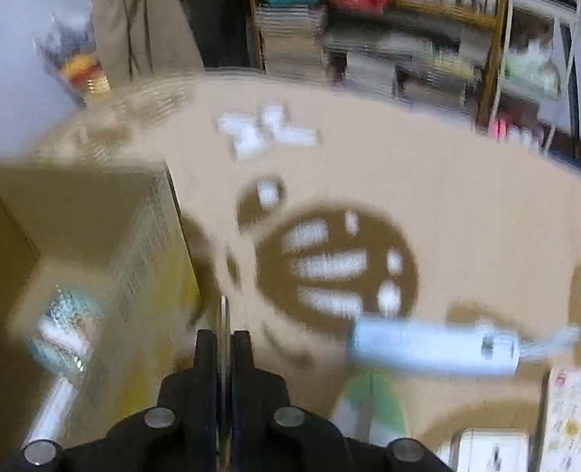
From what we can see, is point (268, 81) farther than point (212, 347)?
Yes

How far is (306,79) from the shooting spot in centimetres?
106.8

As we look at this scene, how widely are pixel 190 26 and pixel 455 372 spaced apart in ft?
3.58

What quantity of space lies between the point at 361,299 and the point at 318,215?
80 mm

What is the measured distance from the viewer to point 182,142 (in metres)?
0.38

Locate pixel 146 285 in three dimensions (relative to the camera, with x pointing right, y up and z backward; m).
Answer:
(-0.063, -0.022, -0.158)

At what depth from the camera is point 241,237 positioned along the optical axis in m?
0.29

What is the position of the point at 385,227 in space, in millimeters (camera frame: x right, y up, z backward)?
(75, 7, -293)

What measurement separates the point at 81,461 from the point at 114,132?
44.0 centimetres

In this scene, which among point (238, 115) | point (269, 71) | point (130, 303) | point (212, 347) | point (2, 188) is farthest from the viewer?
point (269, 71)

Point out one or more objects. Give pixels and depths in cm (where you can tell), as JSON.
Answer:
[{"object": "box", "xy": [98, 267], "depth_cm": 25.3}, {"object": "thin gold tag", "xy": [222, 322]}, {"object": "light blue power bank", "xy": [433, 347], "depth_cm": 20.6}, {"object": "patterned rug", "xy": [439, 180], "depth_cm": 33.3}, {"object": "white remote", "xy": [563, 459]}]

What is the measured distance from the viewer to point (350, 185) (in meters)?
0.32

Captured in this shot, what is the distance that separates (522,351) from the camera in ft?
0.72

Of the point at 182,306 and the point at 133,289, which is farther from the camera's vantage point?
the point at 182,306

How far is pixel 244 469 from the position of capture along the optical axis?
65mm

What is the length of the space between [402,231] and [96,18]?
1081 millimetres

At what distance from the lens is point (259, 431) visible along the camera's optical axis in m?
0.07

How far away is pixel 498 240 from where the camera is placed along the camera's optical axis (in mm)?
285
